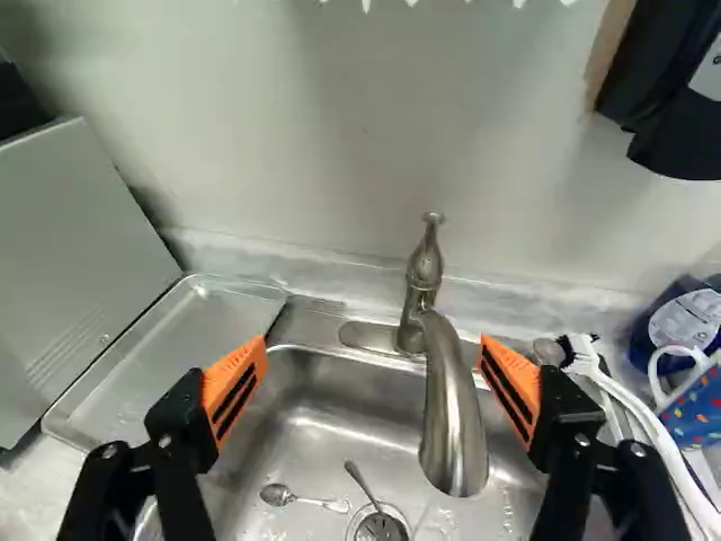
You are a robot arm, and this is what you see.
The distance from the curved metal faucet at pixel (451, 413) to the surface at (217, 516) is 46.6 centimetres.
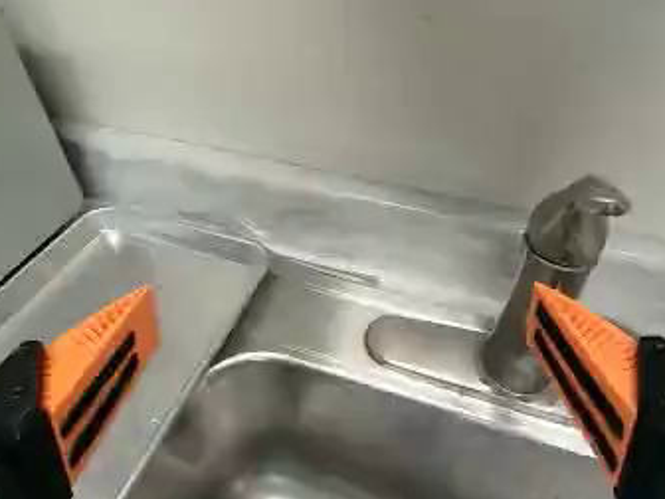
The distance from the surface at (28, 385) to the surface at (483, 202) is 37.9 centimetres.
